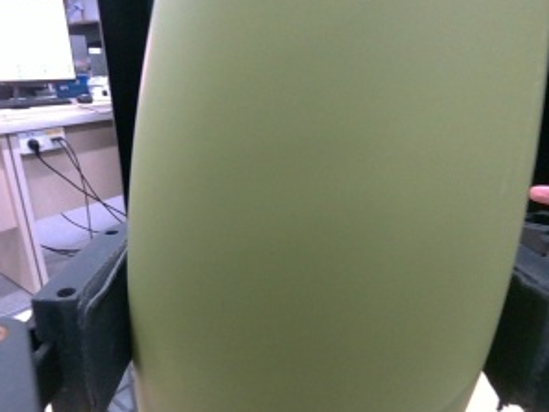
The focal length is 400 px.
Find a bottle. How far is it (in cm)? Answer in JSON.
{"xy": [331, 213], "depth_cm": 5.3}
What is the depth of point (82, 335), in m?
0.07
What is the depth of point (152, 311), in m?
0.07
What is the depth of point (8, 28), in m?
1.62
